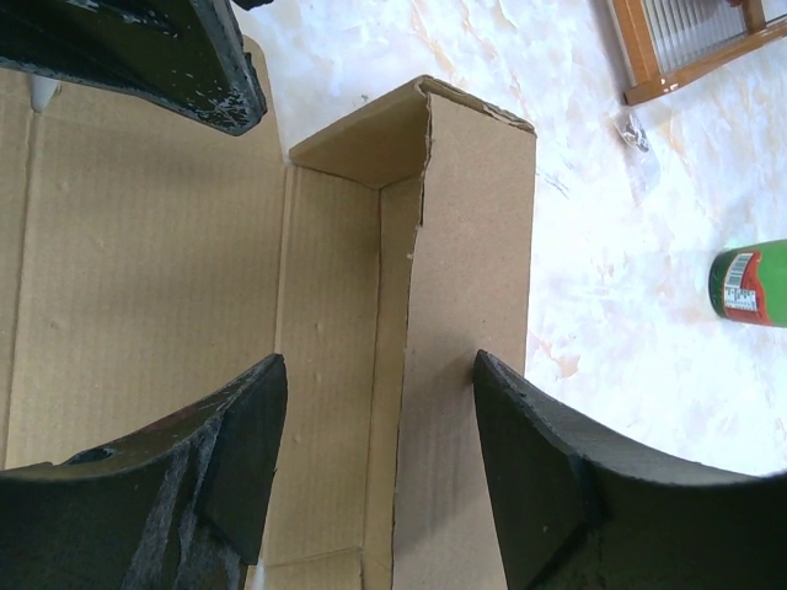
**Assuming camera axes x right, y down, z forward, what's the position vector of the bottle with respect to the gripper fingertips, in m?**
[0.274, -0.032, 0.215]

